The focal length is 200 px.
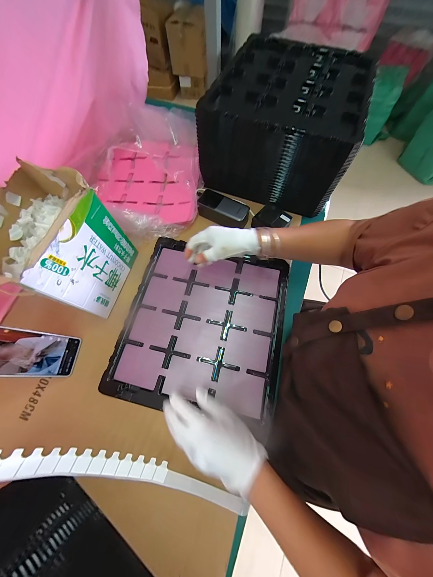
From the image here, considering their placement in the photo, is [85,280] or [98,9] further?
[98,9]

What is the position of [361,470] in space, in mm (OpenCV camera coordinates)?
(153, 191, 212)

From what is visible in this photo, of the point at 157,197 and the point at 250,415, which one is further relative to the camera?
the point at 157,197

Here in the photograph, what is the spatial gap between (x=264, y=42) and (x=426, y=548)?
3.125 feet

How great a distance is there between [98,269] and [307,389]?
0.42 meters

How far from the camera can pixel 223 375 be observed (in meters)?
0.41

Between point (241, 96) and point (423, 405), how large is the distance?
616 mm

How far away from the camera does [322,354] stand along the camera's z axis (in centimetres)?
27.9

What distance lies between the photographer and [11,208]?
0.35 meters

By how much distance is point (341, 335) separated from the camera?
0.27 meters

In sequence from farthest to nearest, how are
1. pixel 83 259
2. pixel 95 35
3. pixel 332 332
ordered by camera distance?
pixel 95 35
pixel 83 259
pixel 332 332

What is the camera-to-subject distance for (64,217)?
30.2 cm

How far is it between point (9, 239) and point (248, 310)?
1.522 ft

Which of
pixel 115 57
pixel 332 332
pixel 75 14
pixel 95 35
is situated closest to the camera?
pixel 332 332

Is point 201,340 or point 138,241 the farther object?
point 138,241

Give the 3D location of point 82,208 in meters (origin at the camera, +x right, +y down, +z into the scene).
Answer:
(-0.215, -0.129, 0.325)

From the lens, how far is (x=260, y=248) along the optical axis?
385 mm

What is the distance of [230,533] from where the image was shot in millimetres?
357

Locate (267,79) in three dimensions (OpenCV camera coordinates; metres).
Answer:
(0.120, -0.488, 0.472)

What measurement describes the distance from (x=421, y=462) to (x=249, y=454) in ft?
0.61

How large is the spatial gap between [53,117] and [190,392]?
665 millimetres

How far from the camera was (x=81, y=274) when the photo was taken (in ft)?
1.17

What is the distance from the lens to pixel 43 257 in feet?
0.94
